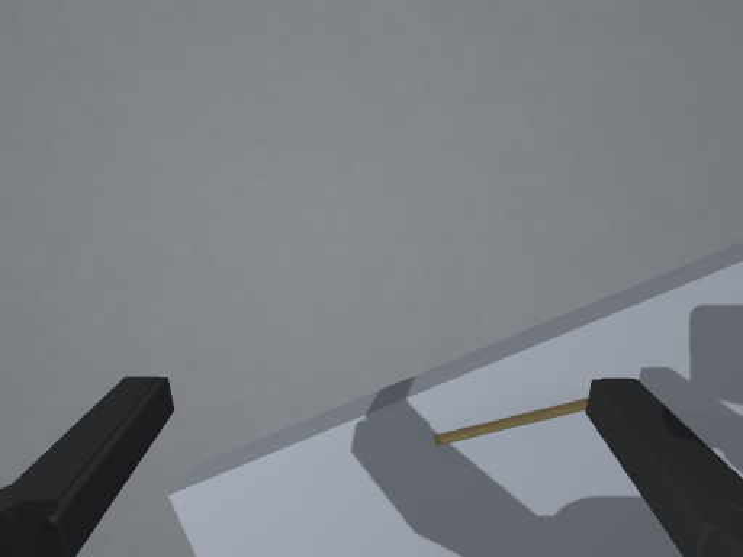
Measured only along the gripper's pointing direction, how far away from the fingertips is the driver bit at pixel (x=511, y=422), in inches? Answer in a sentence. Moving straight along its axis, the tool tip reaches the level of the driver bit at pixel (x=511, y=422) after 2.4 in.
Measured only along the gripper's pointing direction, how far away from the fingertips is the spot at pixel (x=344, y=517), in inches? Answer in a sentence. Moving straight along its axis, the tool tip reaches the level of the spot at pixel (x=344, y=517) after 2.1 in.
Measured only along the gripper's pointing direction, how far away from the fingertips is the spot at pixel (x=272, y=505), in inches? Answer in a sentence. Moving straight along its axis, the tool tip reaches the level of the spot at pixel (x=272, y=505) after 2.1 in.
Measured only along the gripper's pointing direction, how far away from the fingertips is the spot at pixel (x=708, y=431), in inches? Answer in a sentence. Moving straight along its axis, the tool tip reaches the level of the spot at pixel (x=708, y=431) after 2.5 in.
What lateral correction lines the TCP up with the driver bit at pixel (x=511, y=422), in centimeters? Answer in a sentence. Relative to the jaws, the side-to-side position of the driver bit at pixel (x=511, y=422) is 5.4 cm to the right.
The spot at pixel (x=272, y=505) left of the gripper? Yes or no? yes
